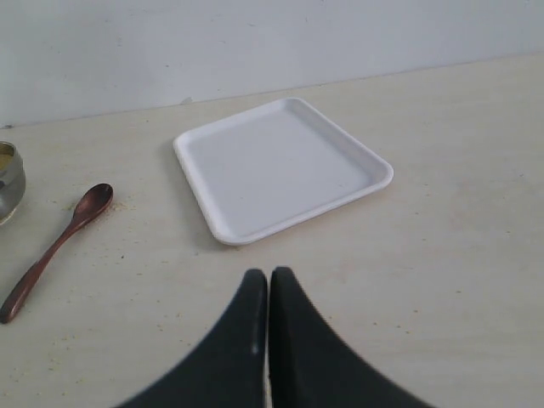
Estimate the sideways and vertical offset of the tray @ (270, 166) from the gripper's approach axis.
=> Right 0.5 cm, down 7.8 cm
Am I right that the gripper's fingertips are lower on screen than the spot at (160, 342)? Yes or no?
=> No
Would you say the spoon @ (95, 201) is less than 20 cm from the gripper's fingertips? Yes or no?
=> No
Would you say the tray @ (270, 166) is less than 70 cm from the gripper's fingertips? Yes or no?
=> Yes
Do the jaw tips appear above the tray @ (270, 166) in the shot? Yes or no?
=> No
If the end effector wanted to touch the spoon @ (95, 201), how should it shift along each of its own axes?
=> Left 19.3 cm, down 11.1 cm, forward 34.0 cm
